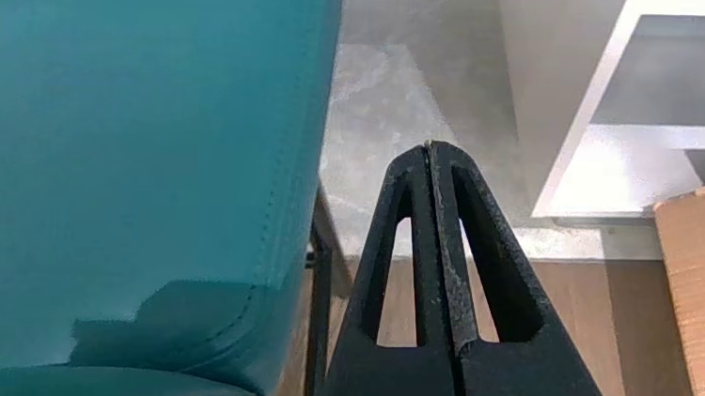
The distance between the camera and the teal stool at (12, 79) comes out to 0.243 metres.
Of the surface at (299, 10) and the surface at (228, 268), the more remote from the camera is the surface at (299, 10).
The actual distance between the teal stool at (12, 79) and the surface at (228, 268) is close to 0.120 metres.
